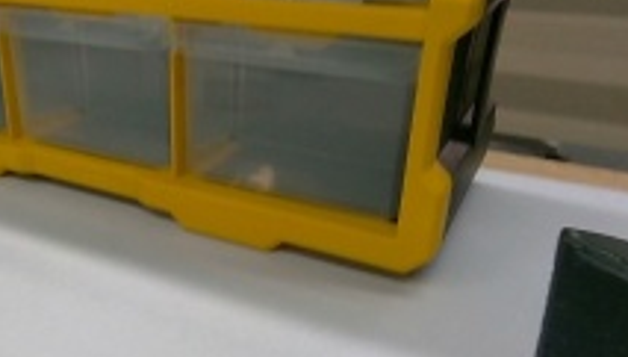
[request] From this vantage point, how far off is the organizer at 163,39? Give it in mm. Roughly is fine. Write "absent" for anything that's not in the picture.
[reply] 300 millimetres
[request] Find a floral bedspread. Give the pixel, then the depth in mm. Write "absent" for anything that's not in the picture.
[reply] absent
